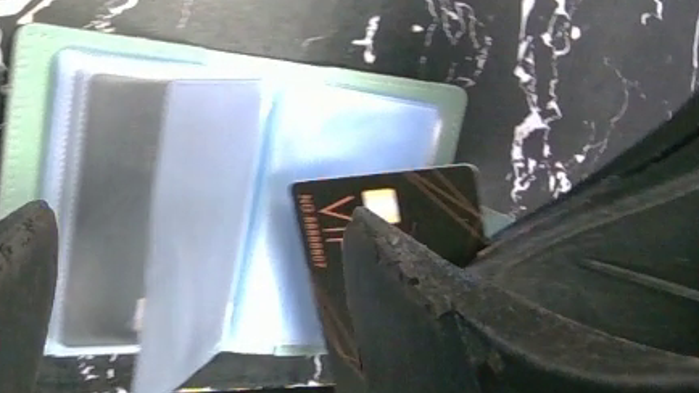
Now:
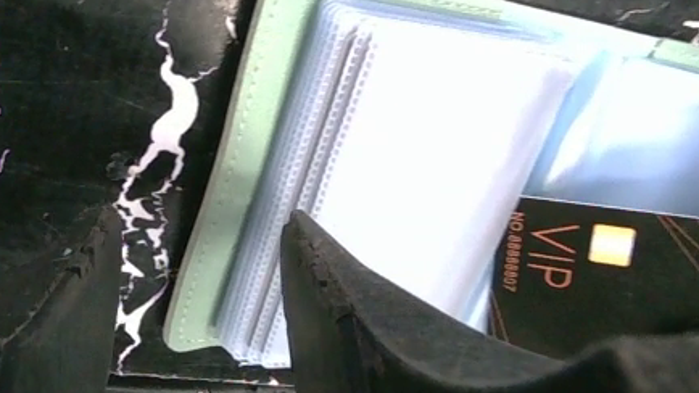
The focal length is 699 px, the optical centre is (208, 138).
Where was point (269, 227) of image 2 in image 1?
[62, 239]
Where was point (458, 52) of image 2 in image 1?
[170, 80]
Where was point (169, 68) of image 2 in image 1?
out of view
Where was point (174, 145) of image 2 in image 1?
out of view
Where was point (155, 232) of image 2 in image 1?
out of view
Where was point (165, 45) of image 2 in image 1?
out of view
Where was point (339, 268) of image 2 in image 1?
on the gripper
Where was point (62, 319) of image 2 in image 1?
on the gripper
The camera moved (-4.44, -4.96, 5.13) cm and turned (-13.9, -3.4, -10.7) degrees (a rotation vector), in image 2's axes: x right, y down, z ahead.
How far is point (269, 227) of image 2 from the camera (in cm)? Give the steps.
Same point in image 1: (62, 239)
Lens distortion: small
With the camera's turn undone = (62, 239) rotated by (13.9, 3.4, 10.7) degrees = (105, 45)
Disparity in y = 45 - 227 = -182 px
Pixels from centre = 45 - 138 = -93 px
Depth = (focal length * move down - pixels from centre * move ahead) / disparity = (699 * (-4.96) - (-93) * 5.13) / (-182) = (-3467.04 - (-477.09)) / (-182) = -2989.95 / (-182) = 16.4 cm
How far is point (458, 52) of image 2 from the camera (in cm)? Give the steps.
Same point in image 1: (170, 80)
Lens distortion: small
With the camera's turn undone = (170, 80) rotated by (13.9, 3.4, 10.7) degrees = (239, -99)
Disparity in x = 239 - 458 = -219 px
Pixels from centre = 239 - 208 = 31 px
Depth = (focal length * move right - pixels from centre * move ahead) / disparity = (699 * (-4.44) - 31 * 5.13) / (-219) = (-3103.56 - 159.03) / (-219) = -3262.59 / (-219) = 14.9 cm
